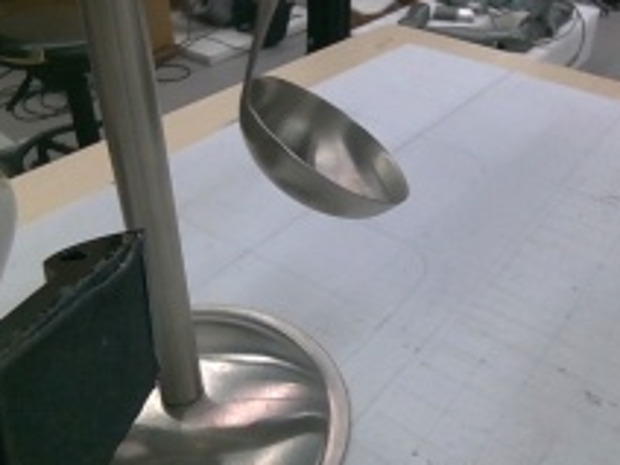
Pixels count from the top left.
I want the depth gap: how far behind the spot at pixel column 185, row 361 is the spot at pixel column 39, row 252? Report lengths in m. Just the number. Answer: 0.126
Do you think the spot at pixel column 10, row 4 or the spot at pixel column 519, row 314 is closer to the camera? Answer: spot at pixel column 519, row 314
From this vantage point, how far off is the spot at pixel column 171, row 331? Report lengths in m. Just the number. Answer: 0.256
Depth reading at the spot at pixel column 489, row 59? Report lengths in m. Just the number. Answer: 0.695
Estimate the camera's range to the spot at pixel column 57, row 174. Report lengths in m. Just the number. Answer: 0.489
I need the actual distance from the spot at pixel column 57, row 174 to the spot at pixel column 171, row 331, not the on-screen one. Report lengths in m. Just the number. Answer: 0.281
Roughly how far is the spot at pixel column 185, row 361 from the spot at pixel column 489, row 59 in the actual scene? Report lengths in m. Just the number. Answer: 0.553
